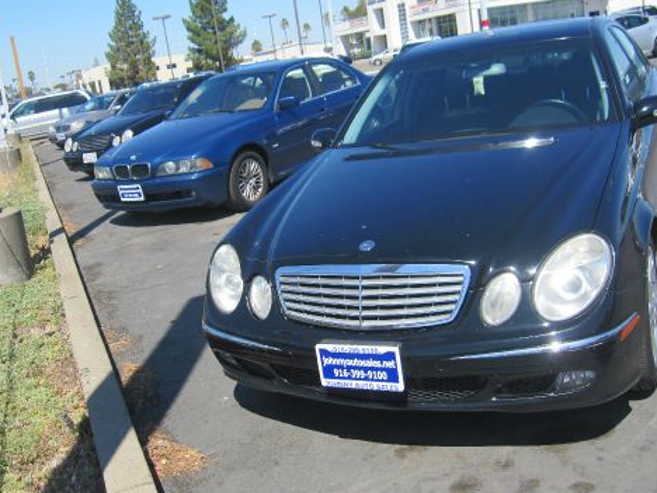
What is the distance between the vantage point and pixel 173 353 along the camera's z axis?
4.63 metres

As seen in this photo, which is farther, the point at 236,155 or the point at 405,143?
the point at 236,155

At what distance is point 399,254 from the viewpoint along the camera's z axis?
288cm

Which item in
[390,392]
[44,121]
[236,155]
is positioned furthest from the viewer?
[44,121]

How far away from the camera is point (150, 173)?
803 cm

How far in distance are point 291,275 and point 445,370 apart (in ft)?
2.43

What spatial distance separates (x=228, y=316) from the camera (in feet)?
10.7

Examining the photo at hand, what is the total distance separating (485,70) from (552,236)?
1.84 m

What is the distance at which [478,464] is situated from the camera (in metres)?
2.98

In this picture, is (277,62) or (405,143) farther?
(277,62)

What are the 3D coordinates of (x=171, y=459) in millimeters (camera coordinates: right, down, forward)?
(-697, 948, 3397)

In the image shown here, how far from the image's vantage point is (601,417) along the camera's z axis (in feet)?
10.4

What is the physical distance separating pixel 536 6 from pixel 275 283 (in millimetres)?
80002

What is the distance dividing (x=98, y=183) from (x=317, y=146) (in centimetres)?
470

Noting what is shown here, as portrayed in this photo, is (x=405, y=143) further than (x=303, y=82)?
No

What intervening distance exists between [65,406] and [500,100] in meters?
2.86

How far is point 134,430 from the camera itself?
357cm

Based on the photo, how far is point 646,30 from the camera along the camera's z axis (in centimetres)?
2318

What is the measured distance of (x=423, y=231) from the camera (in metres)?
2.99

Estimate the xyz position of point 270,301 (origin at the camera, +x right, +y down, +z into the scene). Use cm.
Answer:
(-24, 23, 313)

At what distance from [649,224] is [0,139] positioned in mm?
20000

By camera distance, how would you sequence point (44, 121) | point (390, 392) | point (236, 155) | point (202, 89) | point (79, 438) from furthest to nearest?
point (44, 121) → point (202, 89) → point (236, 155) → point (79, 438) → point (390, 392)

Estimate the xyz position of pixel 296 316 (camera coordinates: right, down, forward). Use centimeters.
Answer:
(-13, 28, 304)
